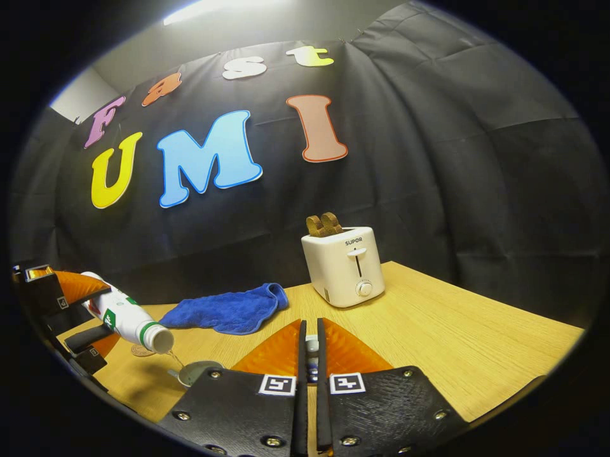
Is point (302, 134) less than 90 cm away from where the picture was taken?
yes
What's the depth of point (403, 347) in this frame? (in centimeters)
roughly 20.6 cm
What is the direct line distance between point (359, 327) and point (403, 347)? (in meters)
roughly 0.099 m
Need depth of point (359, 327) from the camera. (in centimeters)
roughly 29.7 cm
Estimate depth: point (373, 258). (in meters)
roughly 0.386 m
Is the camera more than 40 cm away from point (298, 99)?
yes
